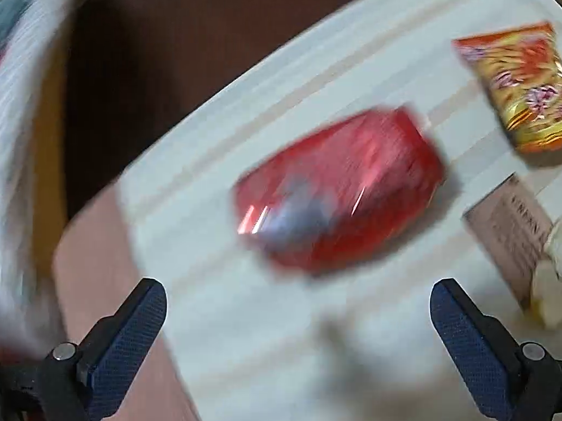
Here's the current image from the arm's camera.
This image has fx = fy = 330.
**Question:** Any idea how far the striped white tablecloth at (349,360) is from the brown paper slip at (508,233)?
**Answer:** Roughly 0.129 m.

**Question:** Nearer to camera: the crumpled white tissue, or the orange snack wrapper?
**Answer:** The crumpled white tissue is nearer.

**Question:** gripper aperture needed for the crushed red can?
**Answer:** About 0.075 m.

